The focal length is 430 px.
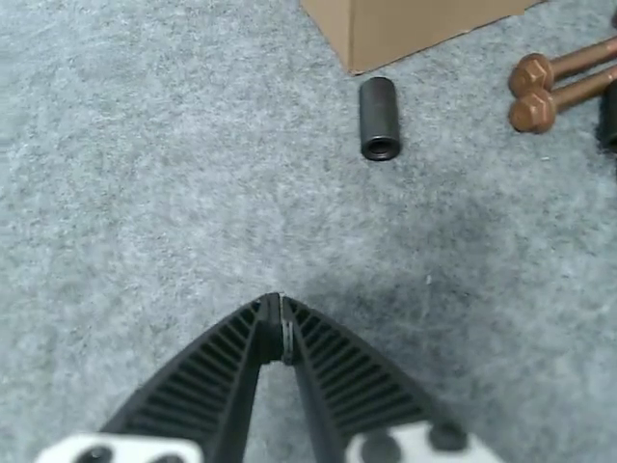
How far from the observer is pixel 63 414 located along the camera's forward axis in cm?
16.0

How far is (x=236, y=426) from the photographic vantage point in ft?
0.29

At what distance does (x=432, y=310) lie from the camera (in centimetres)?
16.8

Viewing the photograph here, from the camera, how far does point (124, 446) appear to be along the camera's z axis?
0.234ft

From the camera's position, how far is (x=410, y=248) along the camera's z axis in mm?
180

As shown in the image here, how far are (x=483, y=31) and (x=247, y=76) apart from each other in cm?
12.6

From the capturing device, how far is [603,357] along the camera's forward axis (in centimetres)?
15.7

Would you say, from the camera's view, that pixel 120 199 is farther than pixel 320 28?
No

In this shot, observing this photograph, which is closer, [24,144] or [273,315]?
[273,315]

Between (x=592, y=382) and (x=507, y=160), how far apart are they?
0.10 metres

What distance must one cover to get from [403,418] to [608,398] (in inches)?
4.46

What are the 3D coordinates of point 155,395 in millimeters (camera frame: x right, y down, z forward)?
(-30, 33, 87)

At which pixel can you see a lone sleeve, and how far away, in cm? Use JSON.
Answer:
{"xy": [377, 118], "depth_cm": 19.1}

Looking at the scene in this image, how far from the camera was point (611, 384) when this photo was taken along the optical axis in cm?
15.3

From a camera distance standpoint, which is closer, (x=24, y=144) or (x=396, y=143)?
(x=396, y=143)

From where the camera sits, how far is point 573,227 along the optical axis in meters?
0.18

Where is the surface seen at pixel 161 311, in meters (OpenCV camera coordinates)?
(-0.059, 0.032, 0.175)

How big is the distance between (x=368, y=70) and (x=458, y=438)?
184mm
